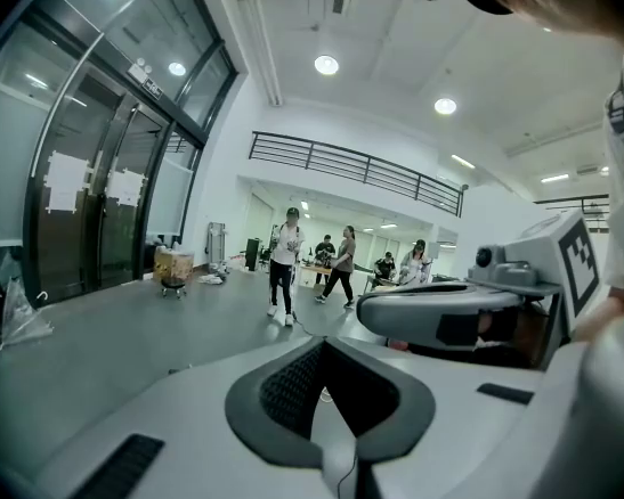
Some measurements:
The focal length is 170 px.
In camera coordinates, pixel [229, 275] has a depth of 3.83 m.
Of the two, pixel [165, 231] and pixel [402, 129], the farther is pixel [402, 129].
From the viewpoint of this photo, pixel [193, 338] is 1.40 m away.
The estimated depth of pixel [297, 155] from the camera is 4.26 m.
